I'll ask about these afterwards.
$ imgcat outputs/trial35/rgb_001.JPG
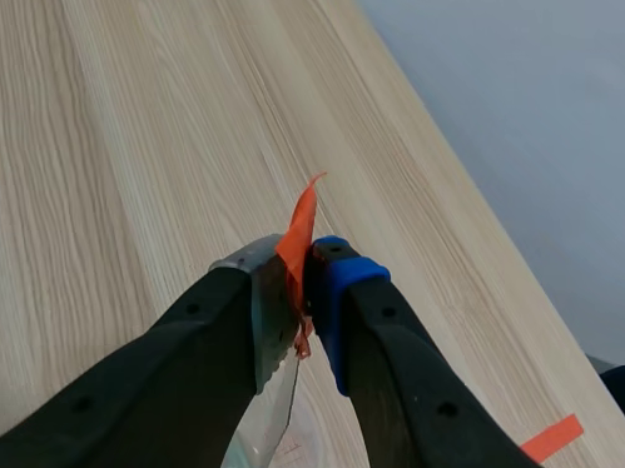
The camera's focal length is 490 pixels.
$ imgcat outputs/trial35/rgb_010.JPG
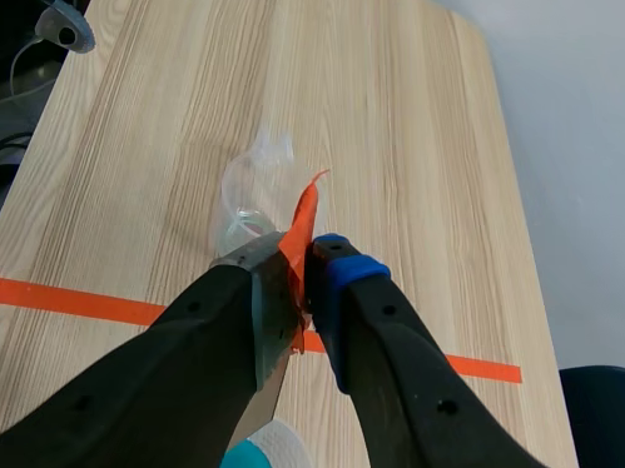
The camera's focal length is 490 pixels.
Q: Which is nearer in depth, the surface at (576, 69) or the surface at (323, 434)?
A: the surface at (323, 434)
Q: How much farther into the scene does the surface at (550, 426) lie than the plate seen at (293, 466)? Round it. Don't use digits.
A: twelve centimetres
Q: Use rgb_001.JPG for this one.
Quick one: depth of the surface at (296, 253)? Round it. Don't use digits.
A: twelve centimetres
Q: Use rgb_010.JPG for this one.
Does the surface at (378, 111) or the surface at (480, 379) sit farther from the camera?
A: the surface at (378, 111)
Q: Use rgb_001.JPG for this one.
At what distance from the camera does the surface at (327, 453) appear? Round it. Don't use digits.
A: thirty-six centimetres
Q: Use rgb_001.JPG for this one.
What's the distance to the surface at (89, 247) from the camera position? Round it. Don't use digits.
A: thirty-nine centimetres
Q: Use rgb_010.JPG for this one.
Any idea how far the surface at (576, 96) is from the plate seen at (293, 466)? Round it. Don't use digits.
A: eighty centimetres
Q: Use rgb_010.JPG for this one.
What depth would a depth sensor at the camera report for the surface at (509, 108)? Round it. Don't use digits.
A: ninety-four centimetres
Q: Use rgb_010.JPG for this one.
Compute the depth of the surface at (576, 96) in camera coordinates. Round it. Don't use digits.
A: eighty-six centimetres
